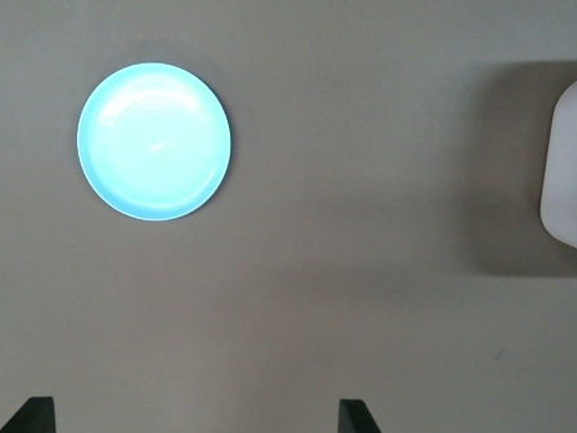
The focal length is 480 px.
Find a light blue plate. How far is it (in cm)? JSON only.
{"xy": [154, 132], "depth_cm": 58.7}
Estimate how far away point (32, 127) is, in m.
0.60
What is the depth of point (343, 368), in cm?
64.7
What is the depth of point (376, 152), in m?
0.58
